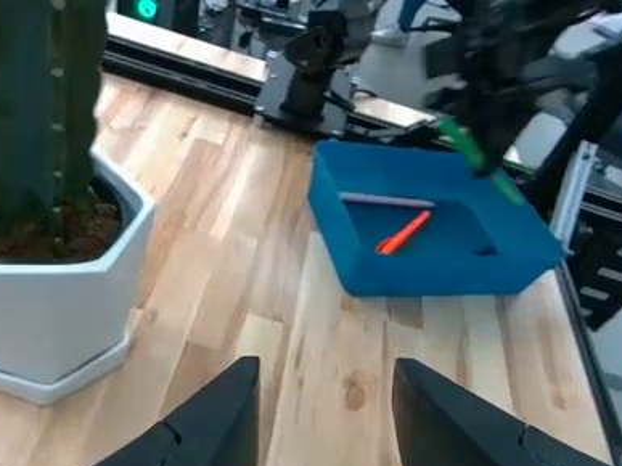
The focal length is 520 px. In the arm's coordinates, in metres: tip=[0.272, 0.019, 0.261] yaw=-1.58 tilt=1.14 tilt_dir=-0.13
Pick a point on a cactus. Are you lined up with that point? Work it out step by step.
Cactus: pixel (32, 40)
Going straight down, the gripper lands: below the picture
Error right in the picture: about -0.120 m
Error up in the picture: about 0.173 m
Picture right, in the arm's axes = (cos(yaw), sin(yaw)) = (cos(-1.58), sin(-1.58)) = (-0.009, -1.000)
Picture up, in the arm's axes = (-sin(yaw), cos(yaw)) = (1.000, -0.009)
Move = error right * picture right + error up * picture up = -0.120 * (-0.009, -1.000) + 0.173 * (1.000, -0.009) = (0.174, 0.118) m
Goal = tip + move = (0.272, 0.019) + (0.174, 0.118) = (0.446, 0.137) m
Distance to move = sqrt(0.174^2 + 0.118^2) = 0.210 m
Lined up (within 0.02 m)? 0.210 >= 0.02, so no
